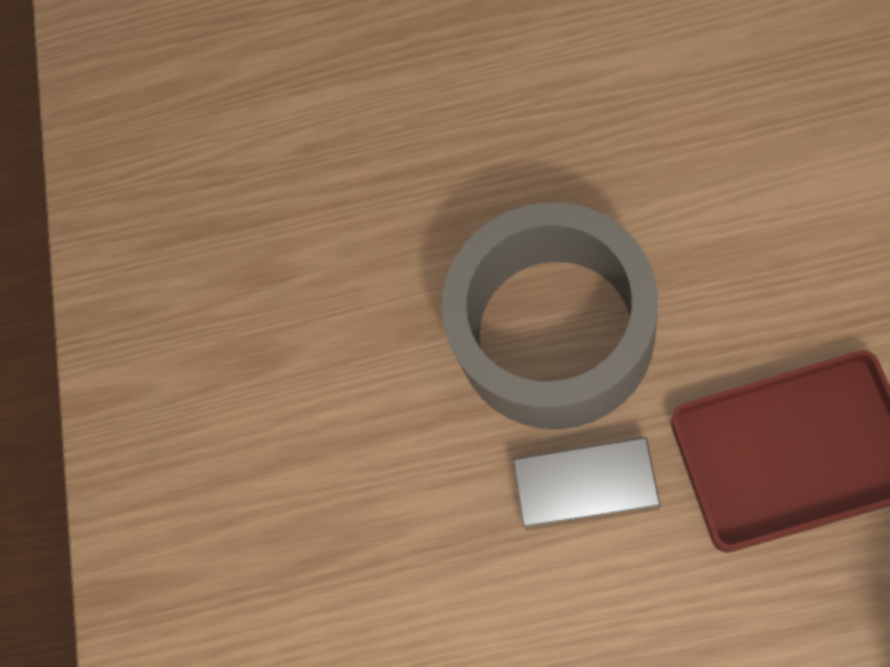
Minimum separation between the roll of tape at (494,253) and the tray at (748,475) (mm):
22
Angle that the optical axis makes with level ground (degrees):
70
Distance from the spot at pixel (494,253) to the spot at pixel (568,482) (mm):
114
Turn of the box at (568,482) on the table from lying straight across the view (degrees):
8
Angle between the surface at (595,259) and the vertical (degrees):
0
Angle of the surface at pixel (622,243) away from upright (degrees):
90
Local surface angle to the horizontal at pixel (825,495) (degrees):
0
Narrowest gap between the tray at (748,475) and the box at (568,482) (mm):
14
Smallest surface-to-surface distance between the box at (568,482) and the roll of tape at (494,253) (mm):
13
